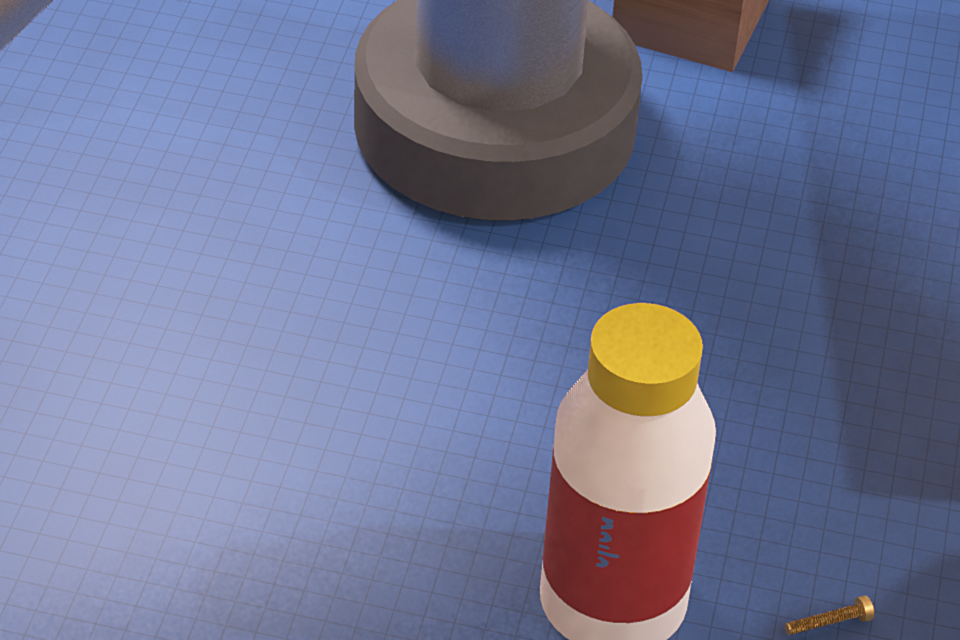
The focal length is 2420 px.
Q: How much more distant than the spot at (x=626, y=620) is the spot at (x=370, y=96) in meters? Tell me briefly.
A: The spot at (x=370, y=96) is farther by 0.134m.
Q: How far back from the lens is the bottle located at (x=628, y=481) in meters? Tell me briefly.
A: Looks like 0.657m.
Q: Distance from the spot at (x=370, y=96) to the bottle located at (x=628, y=481) in meters? Tell me briefly.
A: My estimate is 0.228m.
Q: How far is the spot at (x=626, y=620) located from the bolt located at (x=833, y=616) in meters? Tell me briefly.
A: approx 0.065m
